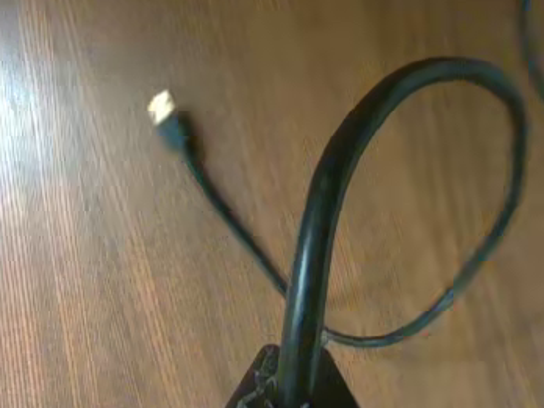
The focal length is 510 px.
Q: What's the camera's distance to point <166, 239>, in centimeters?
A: Estimated at 31.3 cm.
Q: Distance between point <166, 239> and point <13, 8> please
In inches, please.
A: ~7.2 in
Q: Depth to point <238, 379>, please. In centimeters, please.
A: 30.1 cm, roughly.
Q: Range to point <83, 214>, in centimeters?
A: Around 31.6 cm.
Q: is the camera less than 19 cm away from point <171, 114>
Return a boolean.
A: False
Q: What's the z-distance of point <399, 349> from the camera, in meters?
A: Somewhere near 0.302 m.
